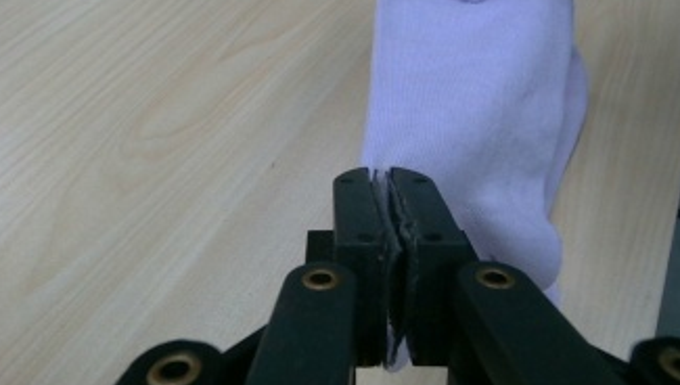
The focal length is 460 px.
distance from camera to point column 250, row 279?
20.3cm.
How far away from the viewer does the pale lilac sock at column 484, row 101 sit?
13.4cm.
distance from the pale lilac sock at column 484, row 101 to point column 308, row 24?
19.1cm.
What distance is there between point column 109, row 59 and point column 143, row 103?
4.4cm.
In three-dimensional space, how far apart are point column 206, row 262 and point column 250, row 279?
2.2cm.
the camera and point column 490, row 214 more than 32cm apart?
No.
